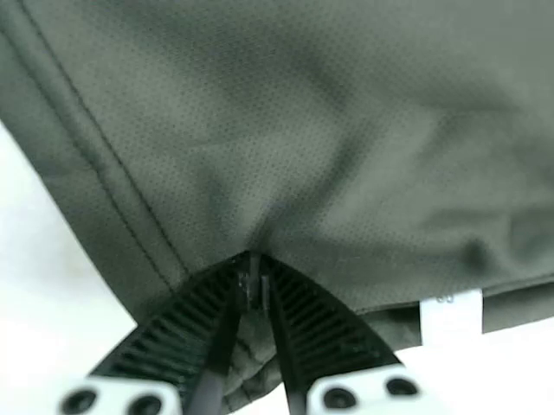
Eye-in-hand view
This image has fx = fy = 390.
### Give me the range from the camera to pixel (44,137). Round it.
roughly 10 cm

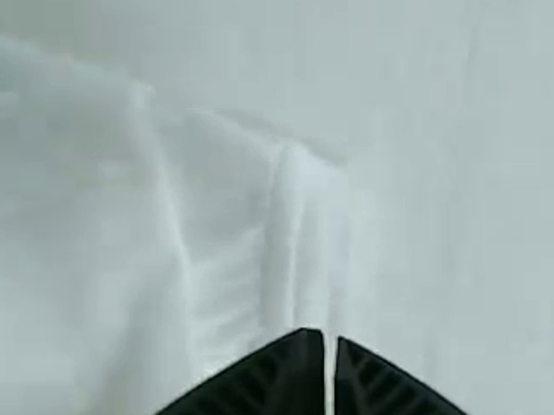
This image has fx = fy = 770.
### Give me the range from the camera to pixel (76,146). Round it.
roughly 21 cm

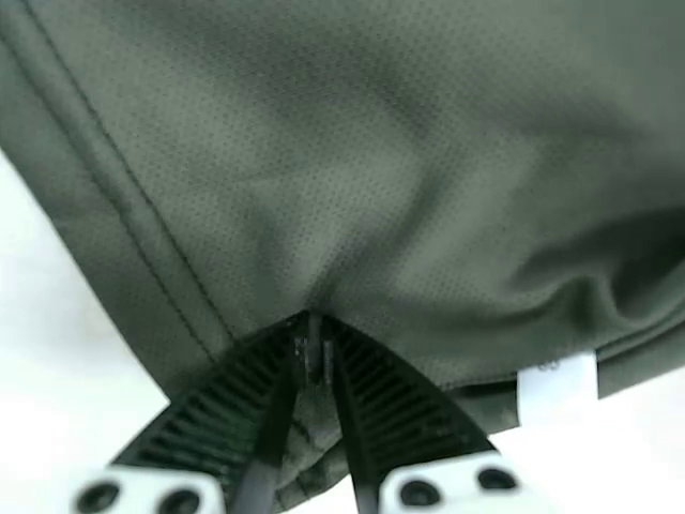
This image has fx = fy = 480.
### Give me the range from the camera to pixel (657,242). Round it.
roughly 12 cm

